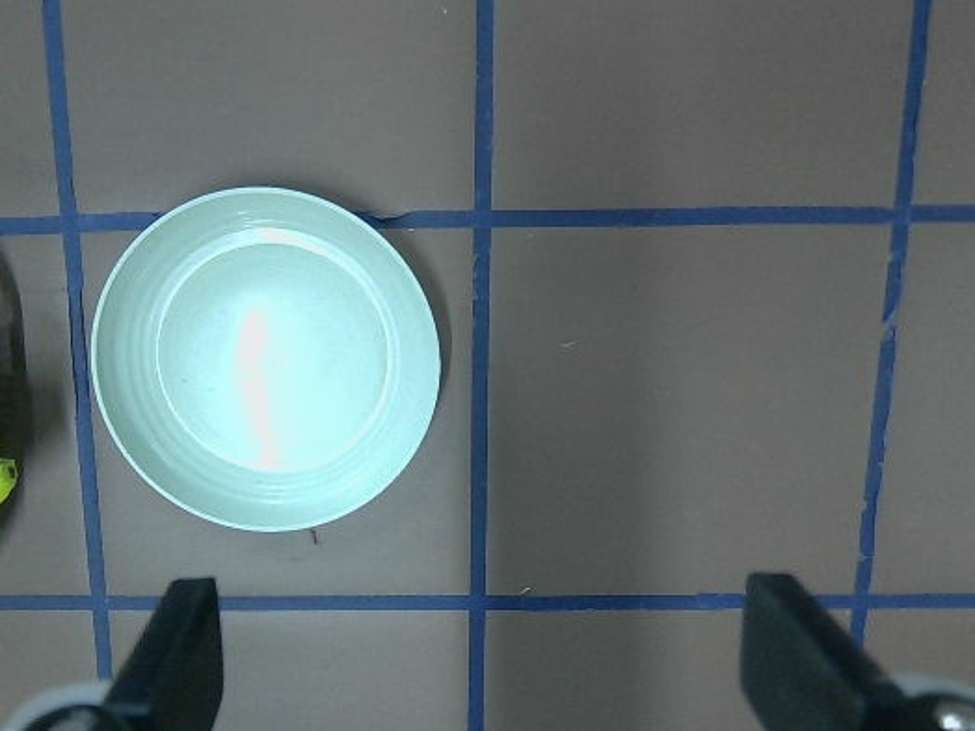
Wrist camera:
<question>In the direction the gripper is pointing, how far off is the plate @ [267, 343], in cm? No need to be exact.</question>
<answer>About 35 centimeters.</answer>
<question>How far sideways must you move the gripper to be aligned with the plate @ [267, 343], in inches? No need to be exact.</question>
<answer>Left by 4 inches.</answer>
